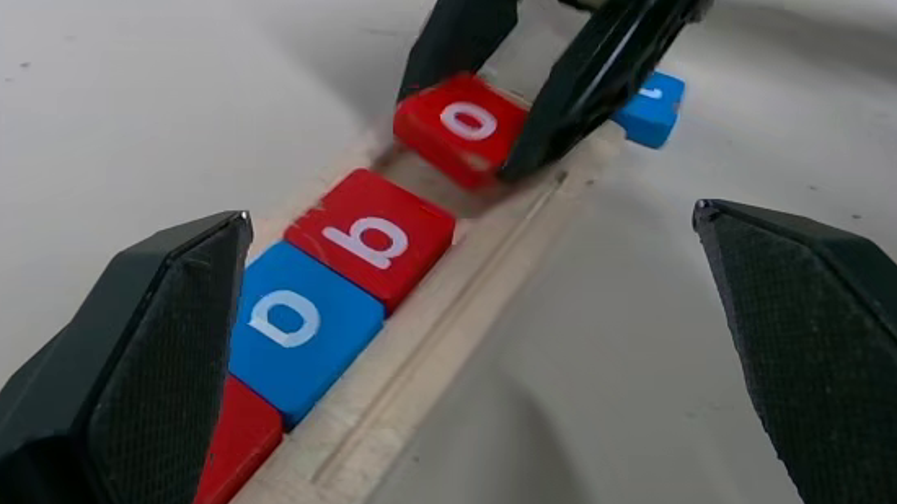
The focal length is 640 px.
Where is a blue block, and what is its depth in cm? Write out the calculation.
Position in the image: (305, 323)
Endpoints: (241, 380), (335, 274)
Size in pixels = sqrt((335 - 241)^2 + (380 - 274)^2) = 142 px
True size: about 3.1 cm
Distance from the camera = focal length * true size / size in pixels = 640 * 3.1 / 142 = 14.0 cm
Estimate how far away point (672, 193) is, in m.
0.187
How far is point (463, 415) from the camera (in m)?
0.133
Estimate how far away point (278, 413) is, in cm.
12.2
